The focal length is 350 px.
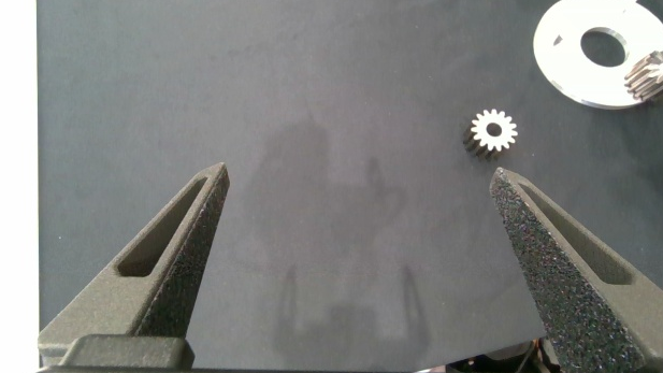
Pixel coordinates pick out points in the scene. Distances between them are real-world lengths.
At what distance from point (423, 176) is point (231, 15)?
0.924 feet

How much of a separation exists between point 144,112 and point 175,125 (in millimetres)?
38

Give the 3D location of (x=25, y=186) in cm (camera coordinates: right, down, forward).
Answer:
(-30.4, 0.0, 34.2)

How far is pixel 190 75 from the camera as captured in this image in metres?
0.375

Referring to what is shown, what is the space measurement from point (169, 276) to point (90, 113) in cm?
37.2

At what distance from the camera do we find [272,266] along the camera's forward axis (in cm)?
31.8

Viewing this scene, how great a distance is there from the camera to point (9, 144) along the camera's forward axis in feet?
1.165

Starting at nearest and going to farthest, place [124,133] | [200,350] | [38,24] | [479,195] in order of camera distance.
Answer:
[200,350] → [479,195] → [124,133] → [38,24]

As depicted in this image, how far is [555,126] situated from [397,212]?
186 millimetres

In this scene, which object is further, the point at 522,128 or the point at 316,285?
the point at 522,128

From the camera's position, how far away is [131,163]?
34.7 centimetres

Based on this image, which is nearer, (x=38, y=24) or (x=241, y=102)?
(x=241, y=102)

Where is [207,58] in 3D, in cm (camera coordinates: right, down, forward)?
(-13.5, -14.0, 38.0)

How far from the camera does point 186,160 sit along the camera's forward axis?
0.348 m

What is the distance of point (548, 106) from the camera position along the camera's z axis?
0.357 m

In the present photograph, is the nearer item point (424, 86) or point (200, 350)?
point (200, 350)

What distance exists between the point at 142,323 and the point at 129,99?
0.369m

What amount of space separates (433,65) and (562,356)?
0.340m

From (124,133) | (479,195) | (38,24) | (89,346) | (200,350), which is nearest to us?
(89,346)

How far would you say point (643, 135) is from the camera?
346mm

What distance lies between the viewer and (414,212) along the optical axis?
32.9 cm

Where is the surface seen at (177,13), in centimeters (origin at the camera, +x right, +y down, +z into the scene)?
(-17.7, -19.9, 39.8)

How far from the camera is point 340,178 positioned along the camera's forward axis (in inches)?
13.40
